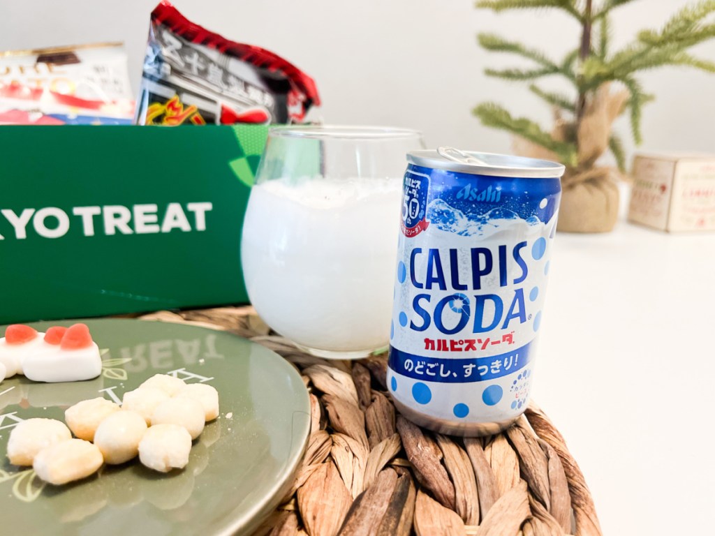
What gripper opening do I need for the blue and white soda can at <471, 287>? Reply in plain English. Measured across, the blue and white soda can at <471, 287> comes to 51mm.
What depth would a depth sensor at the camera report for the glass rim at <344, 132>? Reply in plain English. From the lens, the glass rim at <344, 132> is about 354mm away.
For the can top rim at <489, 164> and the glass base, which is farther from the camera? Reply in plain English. In this photo, of the can top rim at <489, 164> and the glass base, the more distant one is the glass base.
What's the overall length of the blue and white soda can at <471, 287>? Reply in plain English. The length of the blue and white soda can at <471, 287> is about 96mm.
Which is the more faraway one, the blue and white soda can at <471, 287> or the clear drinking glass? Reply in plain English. From the camera's viewpoint, the farther of the blue and white soda can at <471, 287> and the clear drinking glass is the clear drinking glass.
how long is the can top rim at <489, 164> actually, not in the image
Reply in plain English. The estimate for the length of the can top rim at <489, 164> is 52mm.
